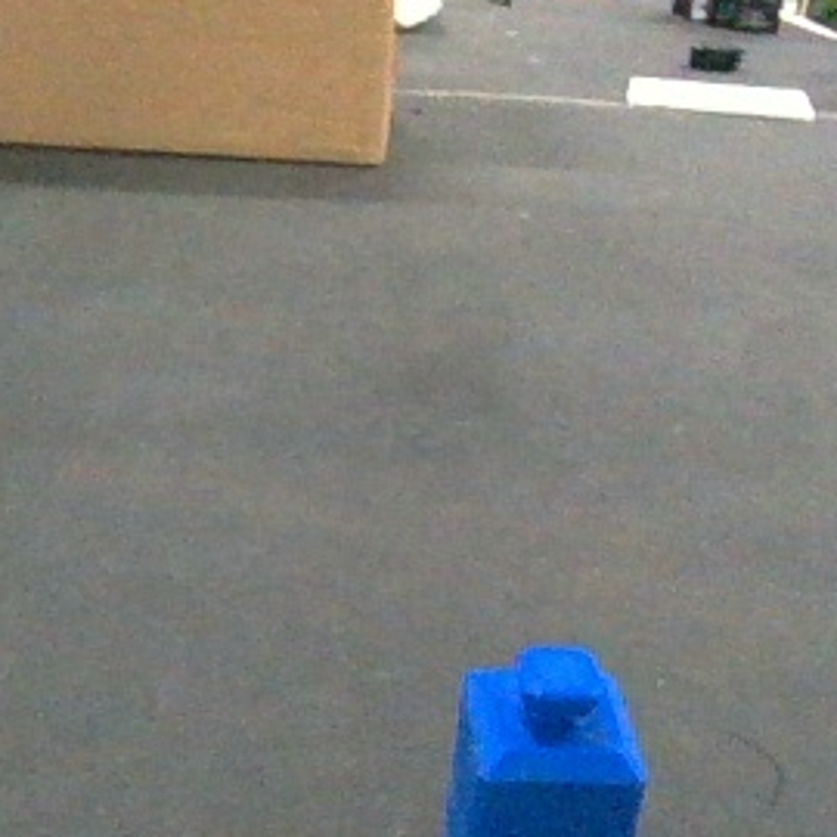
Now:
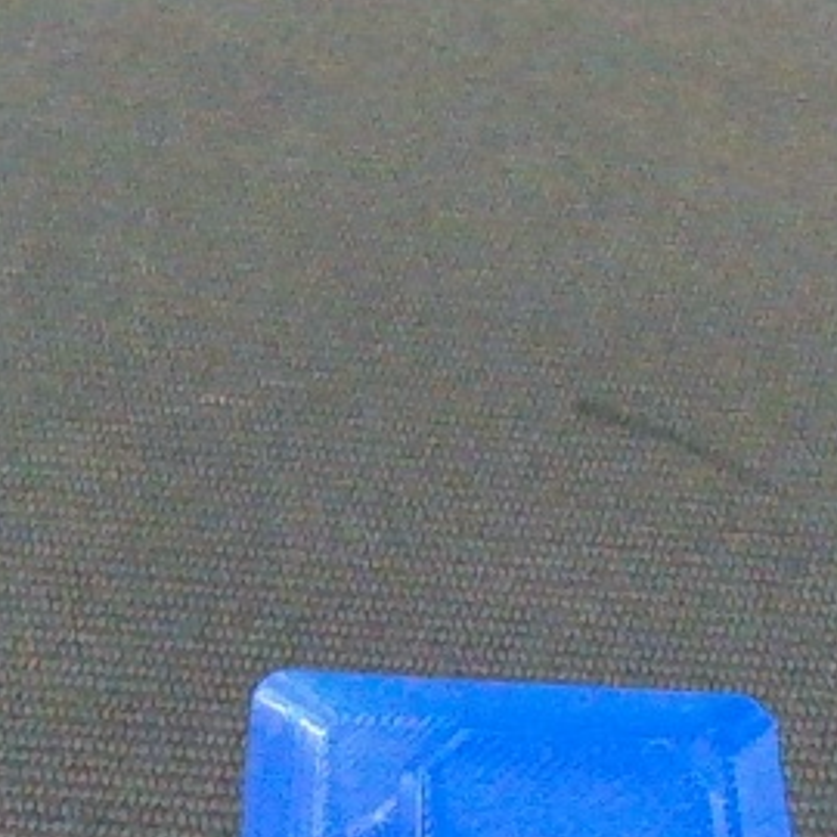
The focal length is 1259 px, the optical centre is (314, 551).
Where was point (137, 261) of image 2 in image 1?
[357, 612]
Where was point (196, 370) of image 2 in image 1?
[395, 652]
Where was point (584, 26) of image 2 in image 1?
[547, 515]
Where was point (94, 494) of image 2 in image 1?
[361, 696]
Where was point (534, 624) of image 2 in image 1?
hidden
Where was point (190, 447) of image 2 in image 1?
[399, 679]
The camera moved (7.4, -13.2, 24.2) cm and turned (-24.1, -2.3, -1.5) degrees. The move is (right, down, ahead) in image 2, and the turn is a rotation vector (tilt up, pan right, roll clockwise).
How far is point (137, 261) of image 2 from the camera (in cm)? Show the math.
Match in image 1: (357, 612)
Lens distortion: small
Corrected for the turn = (357, 612) rotated by (24.1, 2.3, 1.5) degrees = (419, 61)
Parallax in x = 419 - 137 = 282 px
Pixels from centre = 419 - 314 = 105 px
Depth = (focal length × move right - pixels from centre × move ahead) / parallax = (1259 × 7.4 - 105 × 24.2) / 282 = (9316.6 - 2541) / 282 = 6775.6 / 282 = 24.0 cm
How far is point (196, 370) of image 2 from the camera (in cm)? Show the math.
Match in image 1: (395, 652)
Lens distortion: small
Corrected for the turn = (395, 652) rotated by (24.1, 2.3, 1.5) degrees = (457, 107)
Parallax in y = 107 - 370 = -263 px
Pixels from centre = 107 - 551 = -444 px
Depth = (focal length × move down - pixels from centre × move ahead) / parallax = (1259 × (-13.2) - (-444) × 24.2) / (-263) = (-16618.8 - (-10744.8)) / (-263) = -5874 / (-263) = 22.3 cm
